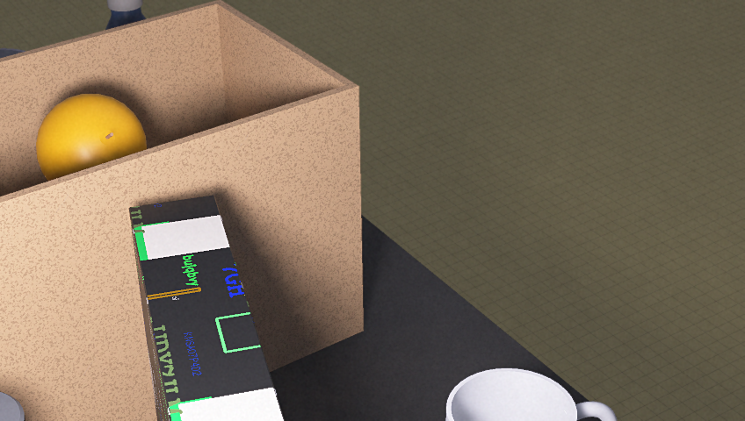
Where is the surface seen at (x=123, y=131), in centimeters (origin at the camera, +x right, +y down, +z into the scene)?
(-17.9, -5.7, 90.9)

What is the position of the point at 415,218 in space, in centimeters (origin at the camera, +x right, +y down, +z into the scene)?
(8.5, 1.6, 245.7)

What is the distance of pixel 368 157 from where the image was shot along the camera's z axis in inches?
104.89

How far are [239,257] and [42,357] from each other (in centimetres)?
15.4

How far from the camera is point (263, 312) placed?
37.23 inches

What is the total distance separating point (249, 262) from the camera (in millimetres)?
916

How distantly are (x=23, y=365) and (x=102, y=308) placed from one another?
0.208 ft

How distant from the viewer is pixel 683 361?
2.08m

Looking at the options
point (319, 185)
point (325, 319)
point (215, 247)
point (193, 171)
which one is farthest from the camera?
point (325, 319)

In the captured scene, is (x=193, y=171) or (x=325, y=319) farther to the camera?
(x=325, y=319)

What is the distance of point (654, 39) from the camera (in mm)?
3155

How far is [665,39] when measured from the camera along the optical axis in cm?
315.0

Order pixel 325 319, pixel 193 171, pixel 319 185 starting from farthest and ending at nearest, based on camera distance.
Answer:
pixel 325 319 > pixel 319 185 > pixel 193 171

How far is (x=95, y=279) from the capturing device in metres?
0.84

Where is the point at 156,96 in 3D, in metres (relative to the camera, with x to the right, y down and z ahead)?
(-0.177, -0.094, 1.039)

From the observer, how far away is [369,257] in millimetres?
1110

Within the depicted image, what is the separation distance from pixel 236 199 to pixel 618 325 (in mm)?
1391

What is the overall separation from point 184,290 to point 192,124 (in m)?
0.37

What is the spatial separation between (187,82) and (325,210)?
0.20 m

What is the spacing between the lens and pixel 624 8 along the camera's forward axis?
10.897ft

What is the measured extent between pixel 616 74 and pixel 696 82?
185mm

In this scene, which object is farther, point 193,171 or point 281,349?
point 281,349
